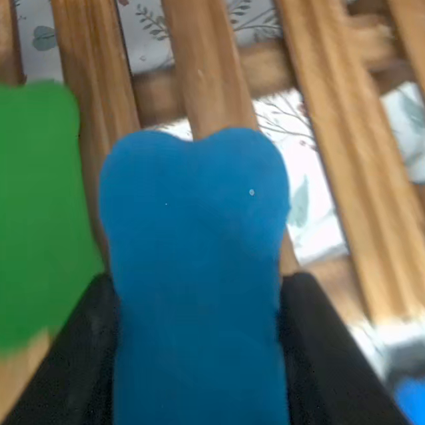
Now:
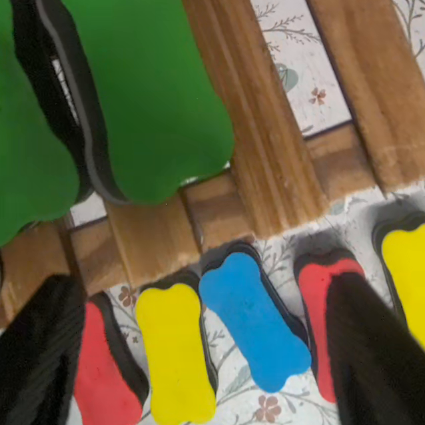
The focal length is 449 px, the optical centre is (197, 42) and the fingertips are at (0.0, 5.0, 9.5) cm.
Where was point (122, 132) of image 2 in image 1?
out of view
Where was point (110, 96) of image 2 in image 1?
out of view
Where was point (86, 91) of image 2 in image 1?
out of view
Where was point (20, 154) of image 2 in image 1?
out of view
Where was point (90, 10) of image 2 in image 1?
out of view
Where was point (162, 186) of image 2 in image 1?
[14, 336]
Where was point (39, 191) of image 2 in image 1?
out of view
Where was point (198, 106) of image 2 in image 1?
[72, 258]
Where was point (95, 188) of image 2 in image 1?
out of view
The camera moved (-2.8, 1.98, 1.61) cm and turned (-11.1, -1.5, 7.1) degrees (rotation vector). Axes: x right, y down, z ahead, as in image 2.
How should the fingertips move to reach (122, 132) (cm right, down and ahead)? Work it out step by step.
Same point in image 1: out of view, so can't triangulate
Depth ~ 12.5 cm
Right of the camera = (x - centre x) * depth / focal length = (122 - 197) * 12.5 / 449 = -2.1 cm
Down from the camera = (y - centre y) * depth / focal length = (132 - 42) * 12.5 / 449 = 2.5 cm
Offset = (right, down, depth) - fingertips = (-2.1, 2.5, 12.5) - (0.0, 5.0, 9.5) = (-2.1, -2.5, 3.0) cm
Would closing now pinch that exact spot? no
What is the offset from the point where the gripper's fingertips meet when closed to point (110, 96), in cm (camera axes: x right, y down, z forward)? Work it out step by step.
Same point in image 1: out of view, so can't triangulate
Depth ~ 12.6 cm
Right of the camera = (x - centre x) * depth / focal length = (110 - 197) * 12.6 / 449 = -2.4 cm
Down from the camera = (y - centre y) * depth / focal length = (96 - 42) * 12.6 / 449 = 1.5 cm
Offset = (right, down, depth) - fingertips = (-2.4, 1.5, 12.6) - (0.0, 5.0, 9.5) = (-2.4, -3.5, 3.1) cm
Would closing now pinch that exact spot? no
